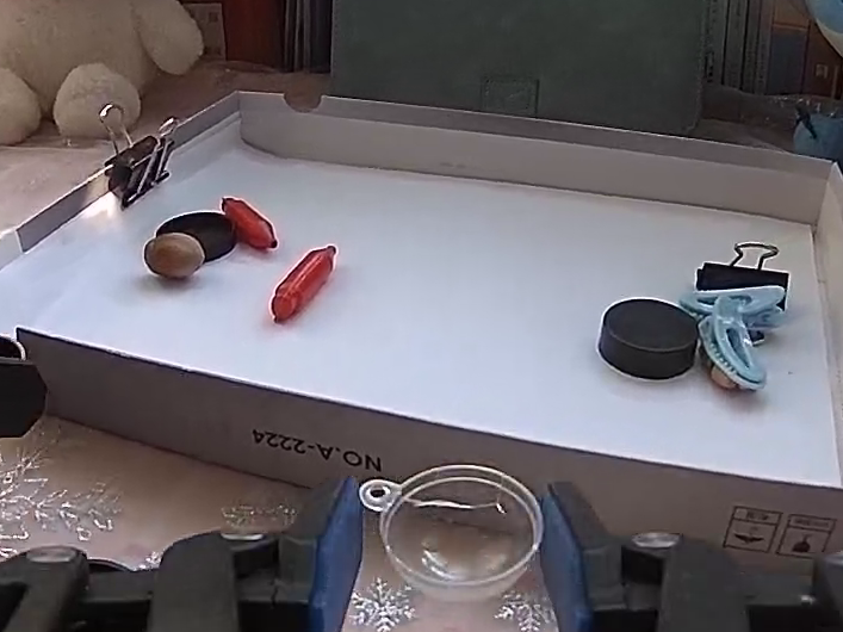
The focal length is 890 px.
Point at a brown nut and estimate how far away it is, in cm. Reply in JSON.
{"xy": [171, 256], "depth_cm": 33.2}
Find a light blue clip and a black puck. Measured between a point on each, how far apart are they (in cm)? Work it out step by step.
Light blue clip: pixel (733, 321), depth ≈ 29.3 cm
Black puck: pixel (648, 336), depth ≈ 28.9 cm
Difference in the image plane ≈ 3.2 cm
Depth difference = 29.3 - 28.9 = 0.4 cm
Straight-line distance = √(difference in the image plane² + depth difference²) = √(3.2² + 0.4²) = 3.2 cm
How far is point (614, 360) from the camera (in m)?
0.293
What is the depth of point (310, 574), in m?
0.094
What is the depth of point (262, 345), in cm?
30.3
